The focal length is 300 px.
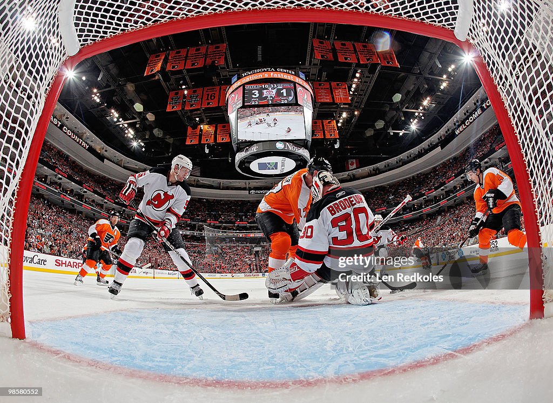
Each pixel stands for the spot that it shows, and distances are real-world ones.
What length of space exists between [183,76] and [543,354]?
1543 cm

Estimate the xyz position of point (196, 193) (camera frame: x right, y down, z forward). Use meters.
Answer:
(-6.52, -0.64, 24.47)

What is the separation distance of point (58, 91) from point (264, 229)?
88.6 inches

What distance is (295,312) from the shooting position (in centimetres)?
193

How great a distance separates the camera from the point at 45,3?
4.03ft

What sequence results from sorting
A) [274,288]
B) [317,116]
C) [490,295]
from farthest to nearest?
[317,116]
[274,288]
[490,295]

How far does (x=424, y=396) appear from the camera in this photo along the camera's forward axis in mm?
651

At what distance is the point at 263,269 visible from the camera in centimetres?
1873

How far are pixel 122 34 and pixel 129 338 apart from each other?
1.30m

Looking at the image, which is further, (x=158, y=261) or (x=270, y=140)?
(x=158, y=261)

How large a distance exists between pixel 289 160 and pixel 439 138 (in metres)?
12.8

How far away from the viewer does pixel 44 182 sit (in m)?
14.0

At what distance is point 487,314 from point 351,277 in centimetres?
95

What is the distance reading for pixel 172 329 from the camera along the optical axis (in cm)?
142

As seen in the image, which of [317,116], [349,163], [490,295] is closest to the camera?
[490,295]

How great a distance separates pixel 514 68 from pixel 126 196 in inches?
123

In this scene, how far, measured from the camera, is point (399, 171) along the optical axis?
2169 cm

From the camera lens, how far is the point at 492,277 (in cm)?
436

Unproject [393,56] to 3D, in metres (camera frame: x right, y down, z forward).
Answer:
(4.40, -5.43, 11.27)

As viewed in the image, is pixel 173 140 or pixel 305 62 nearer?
pixel 305 62

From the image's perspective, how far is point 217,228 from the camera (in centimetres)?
2417

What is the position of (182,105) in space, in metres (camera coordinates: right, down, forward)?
(-4.04, -4.14, 12.91)

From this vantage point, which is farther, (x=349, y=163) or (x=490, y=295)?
(x=349, y=163)
